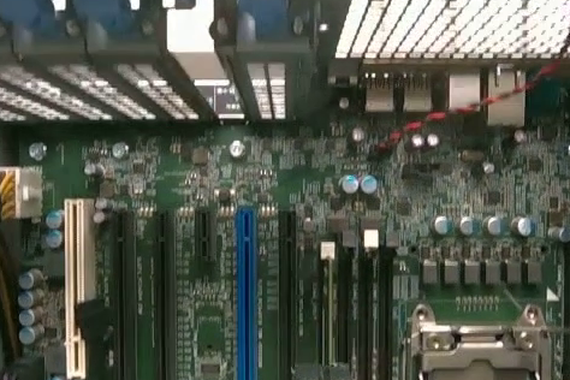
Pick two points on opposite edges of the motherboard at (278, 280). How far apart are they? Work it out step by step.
True span: about 27.2 cm
Endpoints: (21, 293), (562, 266)
Apparent span = sqrt((562 - 21)^2 + (293 - 266)^2) = 542 px
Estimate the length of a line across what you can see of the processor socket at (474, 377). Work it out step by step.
True span: about 6.8 cm
Endpoints: (419, 377), (551, 377)
Apparent span = 551 - 419 = 132 px
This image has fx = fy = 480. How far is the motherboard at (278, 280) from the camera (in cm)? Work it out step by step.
Distance = focal length * true span / apparent span = 480 * 27.2 / 542 = 24.1 cm
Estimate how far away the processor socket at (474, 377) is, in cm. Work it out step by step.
Distance = focal length * true span / apparent span = 480 * 6.8 / 132 = 24.7 cm
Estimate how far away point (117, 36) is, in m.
0.128
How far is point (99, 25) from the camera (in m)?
0.127
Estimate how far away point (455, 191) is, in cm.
23.8
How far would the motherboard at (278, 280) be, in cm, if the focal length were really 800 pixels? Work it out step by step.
Distance = focal length * true span / apparent span = 800 * 27.2 / 542 = 40.1 cm
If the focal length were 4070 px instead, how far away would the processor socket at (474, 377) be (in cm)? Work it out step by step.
Distance = focal length * true span / apparent span = 4070 * 6.8 / 132 = 209.7 cm
